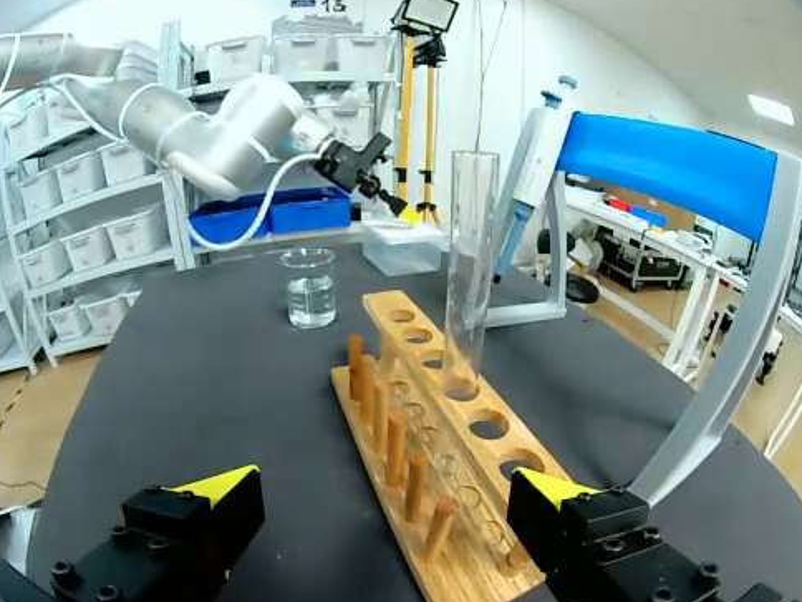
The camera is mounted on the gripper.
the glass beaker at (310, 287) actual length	3.8 inches.
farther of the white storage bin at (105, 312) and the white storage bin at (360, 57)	The white storage bin at (105, 312).
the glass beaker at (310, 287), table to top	3.1 inches.
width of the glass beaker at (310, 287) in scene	2.1 inches.
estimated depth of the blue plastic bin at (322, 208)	64.0 inches.
